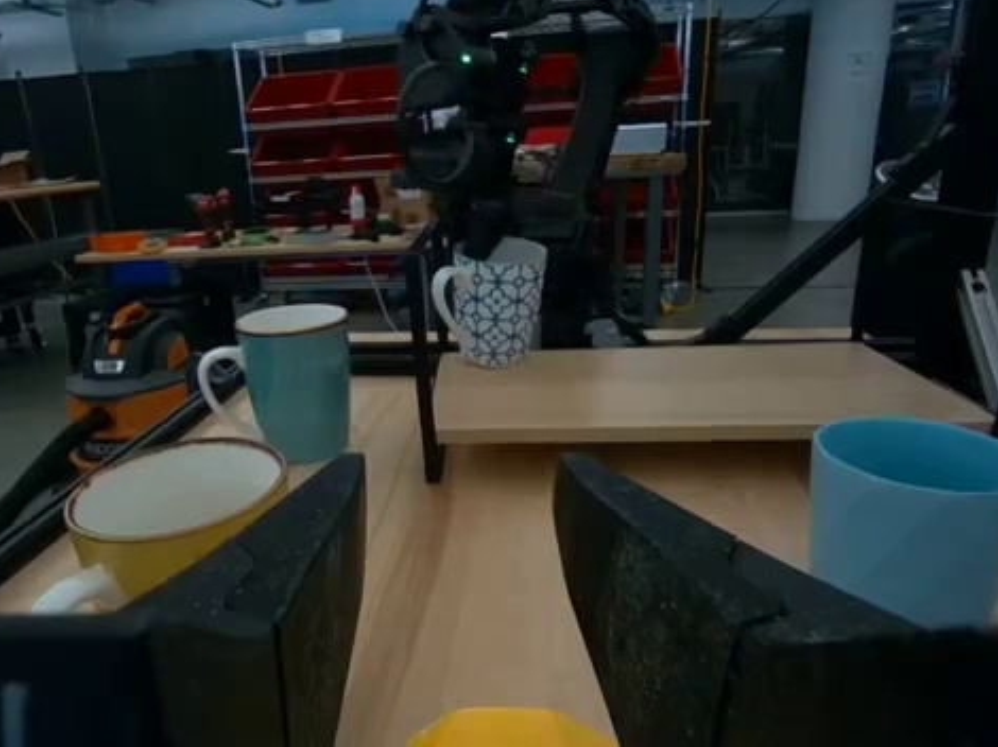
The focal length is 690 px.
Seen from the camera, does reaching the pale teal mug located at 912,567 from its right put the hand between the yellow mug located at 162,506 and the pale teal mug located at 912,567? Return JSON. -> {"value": "no"}
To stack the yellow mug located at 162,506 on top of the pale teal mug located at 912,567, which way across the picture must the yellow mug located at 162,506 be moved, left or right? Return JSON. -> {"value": "right"}
